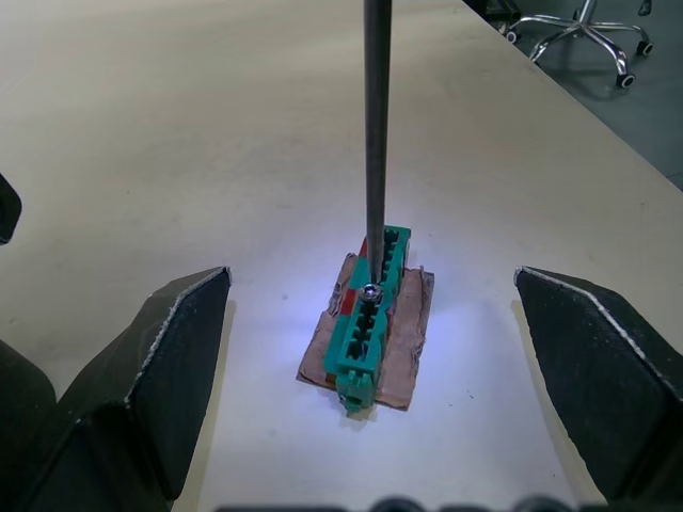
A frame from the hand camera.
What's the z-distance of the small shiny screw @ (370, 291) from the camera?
3.7 in
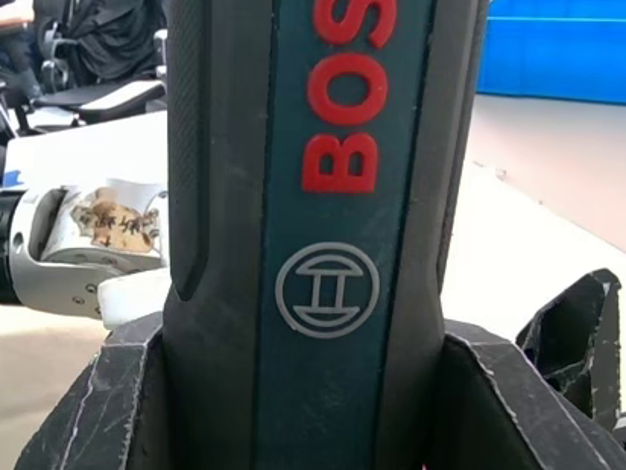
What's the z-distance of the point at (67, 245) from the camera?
9.9 in
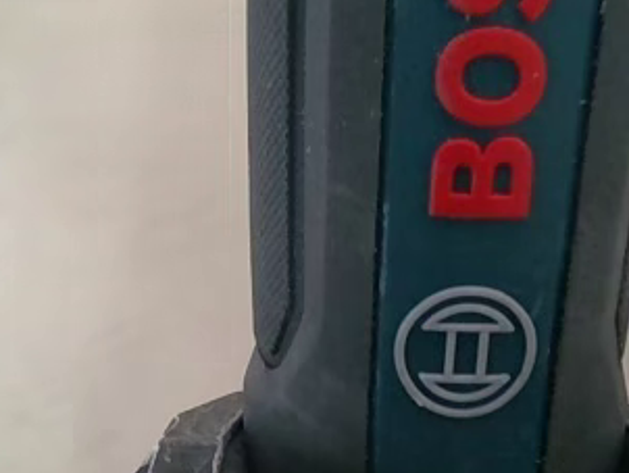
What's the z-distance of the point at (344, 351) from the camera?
2.6 in
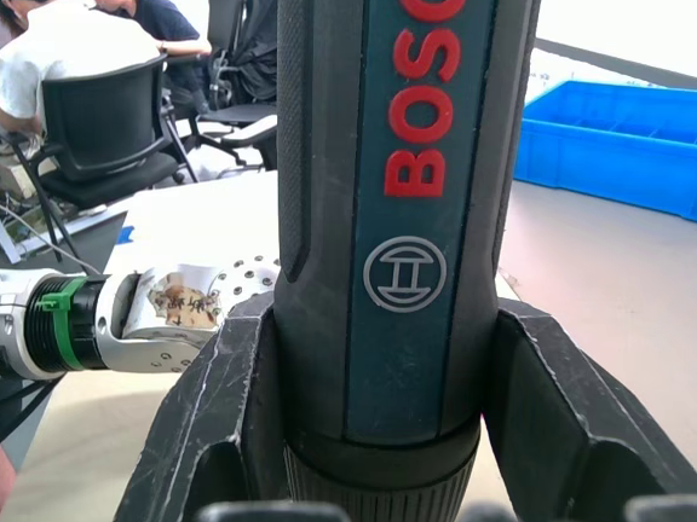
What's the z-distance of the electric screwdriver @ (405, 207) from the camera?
2.5 in
